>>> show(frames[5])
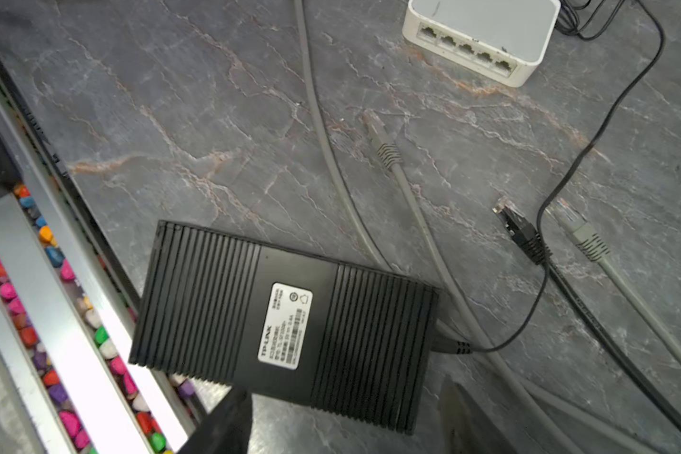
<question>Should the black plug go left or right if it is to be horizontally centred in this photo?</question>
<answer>Left.</answer>
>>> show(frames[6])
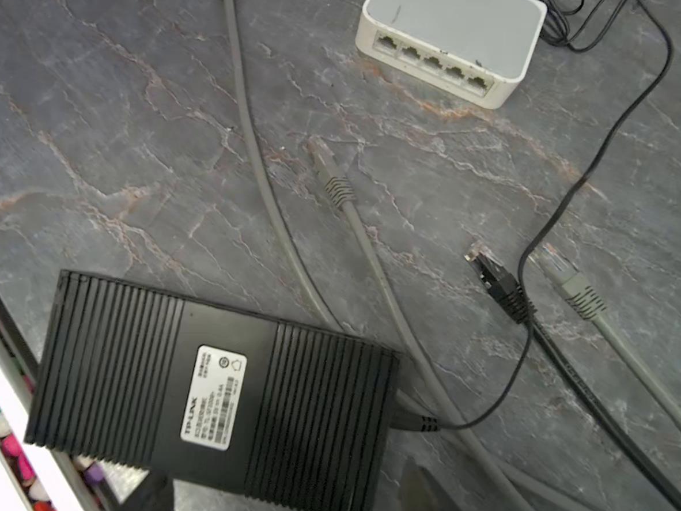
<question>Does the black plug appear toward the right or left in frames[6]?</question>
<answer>Right.</answer>
